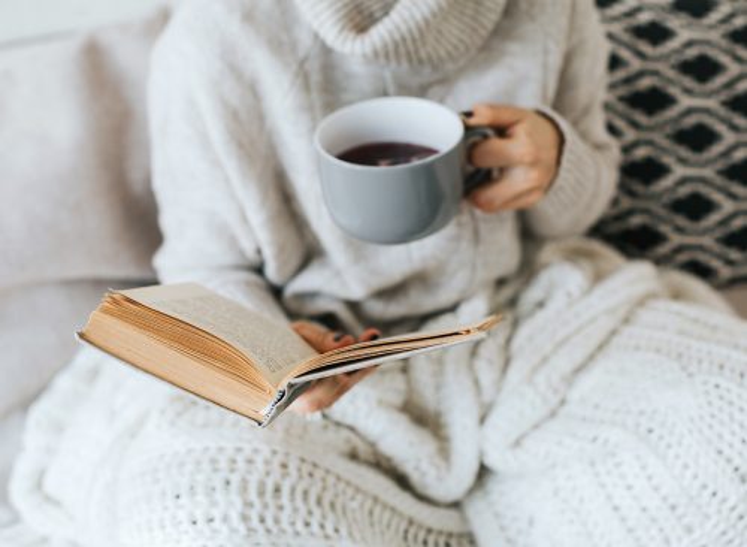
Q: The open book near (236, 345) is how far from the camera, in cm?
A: roughly 73.6 cm
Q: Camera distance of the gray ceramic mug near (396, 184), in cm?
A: roughly 79.0 cm
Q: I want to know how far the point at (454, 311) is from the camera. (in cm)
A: roughly 106.8 cm
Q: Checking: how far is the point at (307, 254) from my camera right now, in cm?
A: roughly 103.6 cm
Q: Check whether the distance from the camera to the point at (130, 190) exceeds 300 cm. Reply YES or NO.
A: NO
